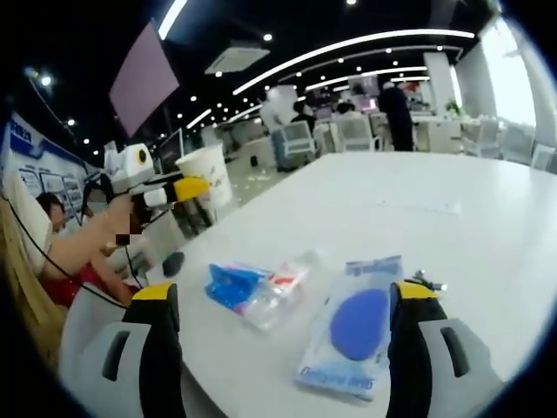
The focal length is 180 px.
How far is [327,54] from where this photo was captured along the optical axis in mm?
3500

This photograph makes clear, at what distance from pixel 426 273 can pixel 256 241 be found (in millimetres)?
408

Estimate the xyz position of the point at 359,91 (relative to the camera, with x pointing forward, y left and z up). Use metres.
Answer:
(2.585, -1.338, 1.987)

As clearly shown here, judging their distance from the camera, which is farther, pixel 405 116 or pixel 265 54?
pixel 265 54

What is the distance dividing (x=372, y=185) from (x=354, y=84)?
2942mm

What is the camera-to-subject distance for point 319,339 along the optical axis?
197 mm

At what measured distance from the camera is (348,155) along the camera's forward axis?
103.2cm

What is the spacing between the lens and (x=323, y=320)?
0.736 feet

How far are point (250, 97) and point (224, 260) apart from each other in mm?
5231

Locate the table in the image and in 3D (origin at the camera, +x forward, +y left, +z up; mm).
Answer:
(418, 209), at (388, -354, -10)

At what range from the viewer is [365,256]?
32.5cm

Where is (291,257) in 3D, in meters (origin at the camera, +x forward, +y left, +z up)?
(0.391, -0.019, -0.113)

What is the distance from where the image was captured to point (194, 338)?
23.9 centimetres

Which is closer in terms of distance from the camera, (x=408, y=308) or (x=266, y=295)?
(x=408, y=308)

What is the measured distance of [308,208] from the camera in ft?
1.878

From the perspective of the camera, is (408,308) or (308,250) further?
(308,250)

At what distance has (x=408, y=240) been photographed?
0.315 metres

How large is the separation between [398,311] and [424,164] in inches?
32.60
